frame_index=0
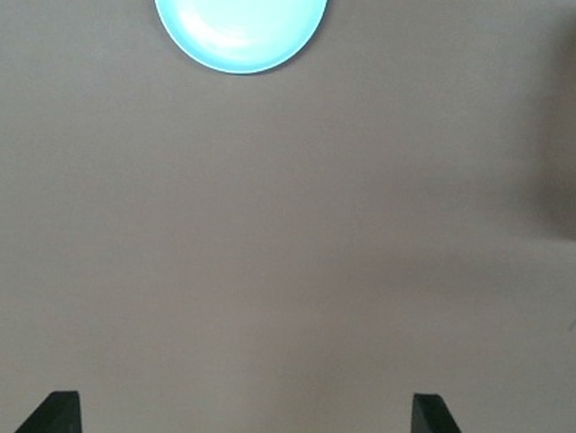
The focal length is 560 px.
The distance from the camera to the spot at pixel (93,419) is 72.1 cm.
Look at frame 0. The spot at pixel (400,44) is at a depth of 61.2 cm.
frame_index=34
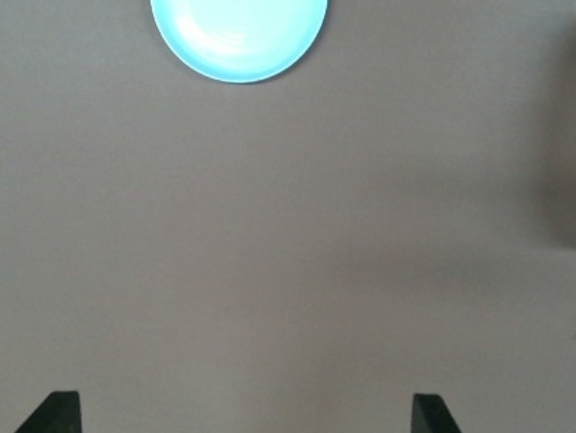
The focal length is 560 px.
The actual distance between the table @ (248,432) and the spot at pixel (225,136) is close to 37.0 cm.
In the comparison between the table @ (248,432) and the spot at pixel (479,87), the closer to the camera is the spot at pixel (479,87).
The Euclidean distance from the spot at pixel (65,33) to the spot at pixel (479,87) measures 45.6 cm.
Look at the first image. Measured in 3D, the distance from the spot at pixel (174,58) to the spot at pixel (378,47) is 22.6 cm.
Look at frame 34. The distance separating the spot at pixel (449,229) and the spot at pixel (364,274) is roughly 11.0 cm.
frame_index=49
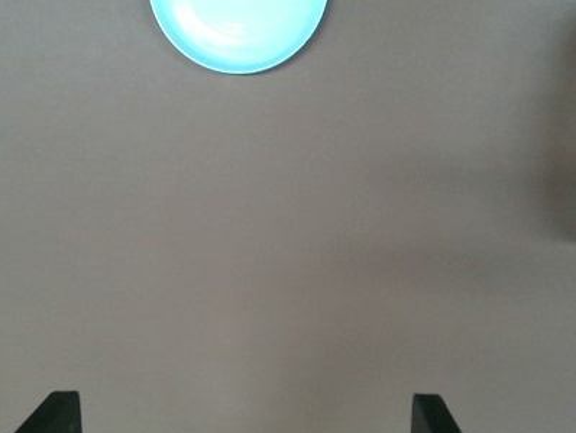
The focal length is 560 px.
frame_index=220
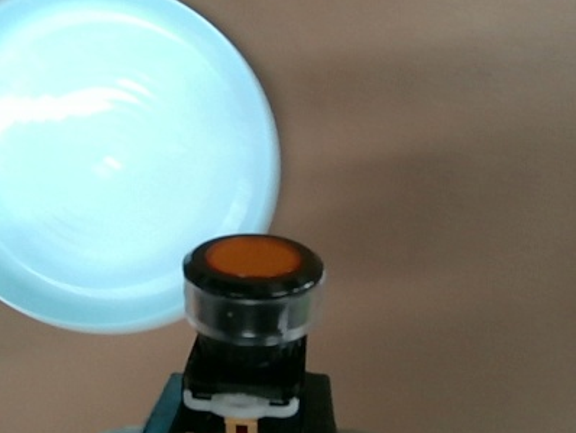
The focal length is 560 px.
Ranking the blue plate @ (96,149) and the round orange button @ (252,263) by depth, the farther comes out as the blue plate.
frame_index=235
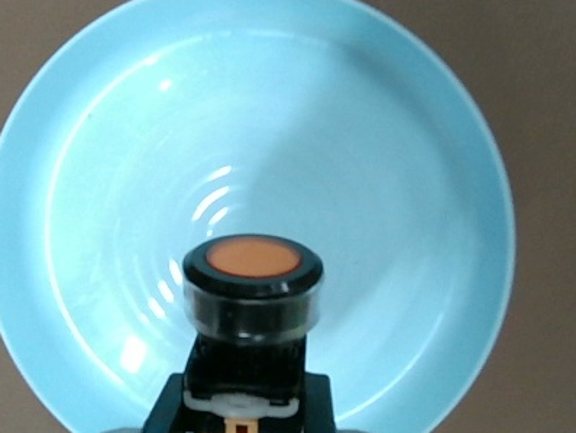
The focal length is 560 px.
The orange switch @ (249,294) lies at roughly 12.2 cm from the camera.
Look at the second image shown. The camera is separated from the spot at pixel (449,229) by 64.5 cm.
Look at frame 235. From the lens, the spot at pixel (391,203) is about 20.4 cm away.
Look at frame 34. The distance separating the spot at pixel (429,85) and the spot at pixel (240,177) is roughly 23.0 cm.
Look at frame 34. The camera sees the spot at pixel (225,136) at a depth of 62.7 cm.
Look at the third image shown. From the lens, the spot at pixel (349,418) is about 69.5 cm away.
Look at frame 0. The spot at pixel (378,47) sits 61.3 cm from the camera.
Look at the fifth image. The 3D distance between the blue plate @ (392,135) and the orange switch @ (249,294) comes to 10.0 cm.
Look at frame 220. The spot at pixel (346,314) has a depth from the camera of 34.7 cm.
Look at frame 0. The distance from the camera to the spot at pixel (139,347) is 69.7 cm.
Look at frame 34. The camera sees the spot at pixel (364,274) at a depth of 65.9 cm.
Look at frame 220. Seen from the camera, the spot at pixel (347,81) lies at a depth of 31.7 cm.
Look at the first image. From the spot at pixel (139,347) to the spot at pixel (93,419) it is 12.3 cm.
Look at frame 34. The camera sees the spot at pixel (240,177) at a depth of 63.7 cm.
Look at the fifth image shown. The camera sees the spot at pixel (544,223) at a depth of 21.3 cm.
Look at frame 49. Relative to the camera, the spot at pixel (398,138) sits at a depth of 61.5 cm.
